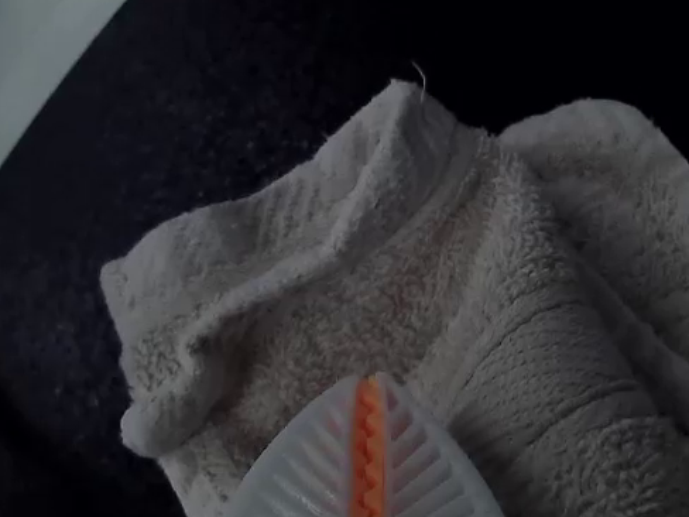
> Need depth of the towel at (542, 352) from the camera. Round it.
13 cm from the camera.
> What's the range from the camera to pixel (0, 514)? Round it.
I'd say 28 cm.
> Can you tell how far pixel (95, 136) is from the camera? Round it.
It's about 35 cm away.
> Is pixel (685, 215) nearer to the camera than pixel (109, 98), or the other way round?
Pixel (685, 215) is nearer the lens.
